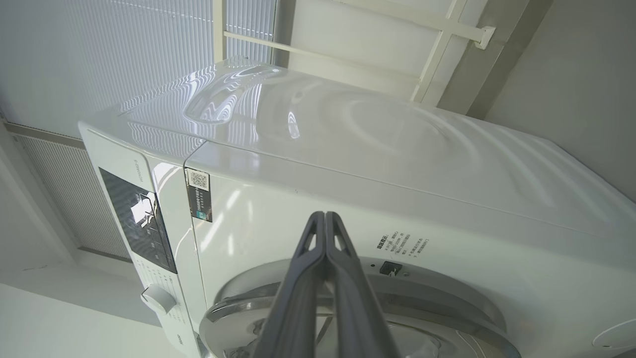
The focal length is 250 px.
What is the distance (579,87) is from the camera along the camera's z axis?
1.846 ft

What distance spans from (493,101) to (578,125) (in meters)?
0.288

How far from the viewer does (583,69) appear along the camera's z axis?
0.560 metres

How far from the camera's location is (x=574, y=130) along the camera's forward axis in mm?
557

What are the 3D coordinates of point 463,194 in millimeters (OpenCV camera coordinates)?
(182, 21, 304)

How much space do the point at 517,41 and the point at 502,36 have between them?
92 mm

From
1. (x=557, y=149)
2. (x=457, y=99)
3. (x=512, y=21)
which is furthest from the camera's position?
(x=457, y=99)

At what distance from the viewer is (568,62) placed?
604 mm

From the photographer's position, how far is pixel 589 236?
0.301m

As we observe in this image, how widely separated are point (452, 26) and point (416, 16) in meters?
0.125

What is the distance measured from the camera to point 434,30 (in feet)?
2.752

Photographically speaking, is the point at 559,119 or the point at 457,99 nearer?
the point at 559,119

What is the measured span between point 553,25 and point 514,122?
286 millimetres

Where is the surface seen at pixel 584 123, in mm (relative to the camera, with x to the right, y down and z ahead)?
(613, -125, 535)

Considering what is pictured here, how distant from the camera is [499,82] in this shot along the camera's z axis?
0.783 m

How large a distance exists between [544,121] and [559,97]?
0.215ft

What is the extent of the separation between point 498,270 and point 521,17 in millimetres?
878

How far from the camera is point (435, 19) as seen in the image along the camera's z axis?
831mm

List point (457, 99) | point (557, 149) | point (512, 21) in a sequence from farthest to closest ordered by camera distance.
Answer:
point (457, 99)
point (512, 21)
point (557, 149)

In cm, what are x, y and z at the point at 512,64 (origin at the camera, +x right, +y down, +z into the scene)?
(61.5, -35.4, 75.0)

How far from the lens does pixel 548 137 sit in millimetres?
623
